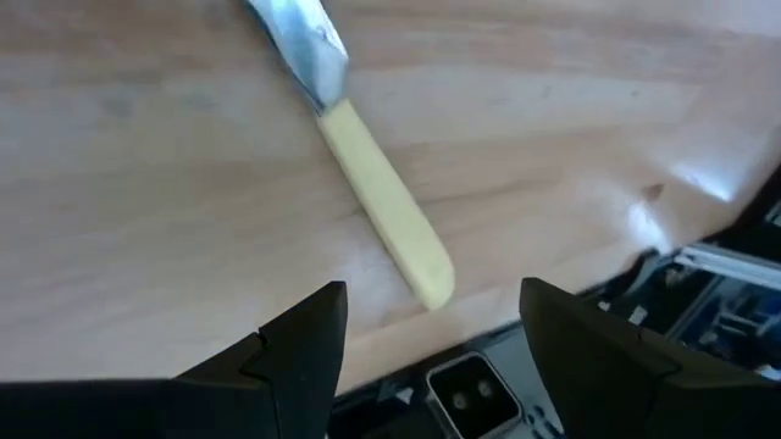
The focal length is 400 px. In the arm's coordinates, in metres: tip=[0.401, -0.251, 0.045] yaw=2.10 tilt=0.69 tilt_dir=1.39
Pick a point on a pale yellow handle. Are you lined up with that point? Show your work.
Pale yellow handle: pixel (403, 226)
Going straight down, the gripper lands at: (368, 218)
Gap right in the image ≈ 0.011 m
Gap up in the image ≈ -0.007 m
Image right, in the arm's axes = (cos(yaw), sin(yaw)) = (cos(2.10), sin(2.10)) = (-0.505, 0.863)
Image up, in the arm's axes = (-sin(yaw), cos(yaw)) = (-0.863, -0.505)
Move = gap right · image right + gap up · image up = 0.011 · (-0.505, 0.863) + (-0.007) · (-0.863, -0.505) = (0.000, 0.013) m
New position = tip + move = (0.401, -0.251) + (0.000, 0.013) = (0.401, -0.238) m
Length of the move = √(0.000² + 0.013²) = 0.013 m
Lined up (within 0.02 m)? 0.013 < 0.02, so yes
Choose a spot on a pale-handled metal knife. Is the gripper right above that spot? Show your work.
Pale-handled metal knife: pixel (297, 22)
Going straight down, the gripper lands at: (368, 218)
Gap right in the image ≈ -0.011 m
Gap up in the image ≈ 0.061 m
Image right, in the arm's axes = (cos(yaw), sin(yaw)) = (cos(2.10), sin(2.10)) = (-0.505, 0.863)
Image up, in the arm's axes = (-sin(yaw), cos(yaw)) = (-0.863, -0.505)
Move = gap right · image right + gap up · image up = -0.011 · (-0.505, 0.863) + 0.061 · (-0.863, -0.505) = (-0.047, -0.040) m
New position = tip + move = (0.401, -0.251) + (-0.047, -0.040) = (0.354, -0.291) m
Length of the move = √((-0.047)² + (-0.040)²) = 0.062 m
Lined up (within 0.02 m)? 0.062 ≥ 0.02, so no
